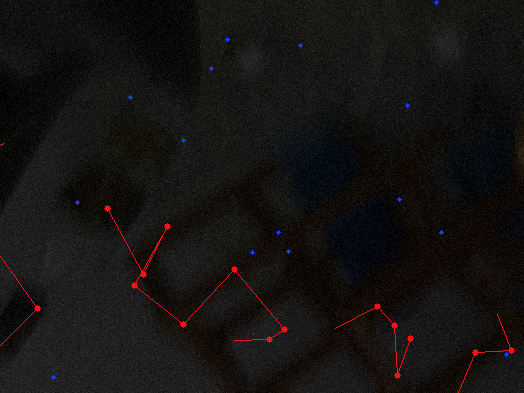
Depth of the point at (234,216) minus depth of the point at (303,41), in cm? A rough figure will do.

21 cm, approximately.

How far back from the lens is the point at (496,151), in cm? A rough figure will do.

Maybe 52 cm.

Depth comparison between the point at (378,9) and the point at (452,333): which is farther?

The point at (452,333) is the more distant one.

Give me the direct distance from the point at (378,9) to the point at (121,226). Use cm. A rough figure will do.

Roughly 29 cm.

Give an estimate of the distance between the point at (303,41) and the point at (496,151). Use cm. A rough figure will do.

Close to 20 cm.

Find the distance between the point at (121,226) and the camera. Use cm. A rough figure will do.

I'd say 66 cm.

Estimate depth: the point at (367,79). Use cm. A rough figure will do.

Roughly 63 cm from the viewpoint.

